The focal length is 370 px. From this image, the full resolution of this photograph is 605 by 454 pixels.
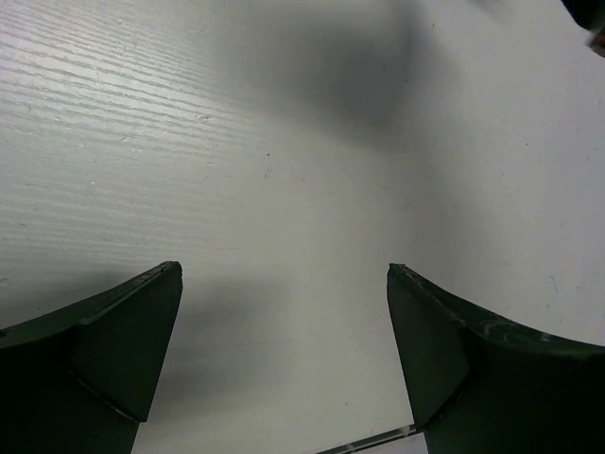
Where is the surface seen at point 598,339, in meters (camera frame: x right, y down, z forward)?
(0.469, 0.168, 0.568)

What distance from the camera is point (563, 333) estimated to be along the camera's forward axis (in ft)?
1.63

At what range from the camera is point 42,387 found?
0.07m

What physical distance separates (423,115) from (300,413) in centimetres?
24.7

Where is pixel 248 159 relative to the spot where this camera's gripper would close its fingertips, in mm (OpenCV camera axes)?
(-23, -59, 72)

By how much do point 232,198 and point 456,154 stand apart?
0.21m

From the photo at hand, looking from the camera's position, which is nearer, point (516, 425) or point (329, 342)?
point (516, 425)

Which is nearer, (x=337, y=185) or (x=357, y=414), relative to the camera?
(x=337, y=185)

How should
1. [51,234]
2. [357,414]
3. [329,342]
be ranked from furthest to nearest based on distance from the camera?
[357,414] → [329,342] → [51,234]

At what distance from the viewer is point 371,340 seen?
11.72 inches

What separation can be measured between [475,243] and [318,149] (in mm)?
204

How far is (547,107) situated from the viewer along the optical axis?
1.308 ft

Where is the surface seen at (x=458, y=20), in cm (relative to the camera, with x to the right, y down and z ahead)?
(13.5, -17.4, 30.4)

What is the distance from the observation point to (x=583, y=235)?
1.611 feet

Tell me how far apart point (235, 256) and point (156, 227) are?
1.97 inches

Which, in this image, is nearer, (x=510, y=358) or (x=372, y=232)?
(x=510, y=358)

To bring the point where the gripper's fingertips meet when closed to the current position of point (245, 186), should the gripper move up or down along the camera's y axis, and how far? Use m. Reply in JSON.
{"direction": "up", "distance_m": 0.043}

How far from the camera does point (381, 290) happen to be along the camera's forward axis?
29.6cm

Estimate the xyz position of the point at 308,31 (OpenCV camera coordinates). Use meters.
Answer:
(0.008, -0.125, 0.231)

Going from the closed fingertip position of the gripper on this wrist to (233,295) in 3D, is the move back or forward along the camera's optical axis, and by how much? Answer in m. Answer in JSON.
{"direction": "forward", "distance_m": 0.079}

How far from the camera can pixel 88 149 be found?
177 millimetres

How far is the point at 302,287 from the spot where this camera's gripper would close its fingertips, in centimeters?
10.7

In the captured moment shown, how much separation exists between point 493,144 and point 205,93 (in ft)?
0.93

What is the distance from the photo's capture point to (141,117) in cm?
18.7

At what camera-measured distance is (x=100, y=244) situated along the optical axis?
185 mm

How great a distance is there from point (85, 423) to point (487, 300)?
388 mm

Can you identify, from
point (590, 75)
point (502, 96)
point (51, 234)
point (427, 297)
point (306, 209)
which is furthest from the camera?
point (590, 75)
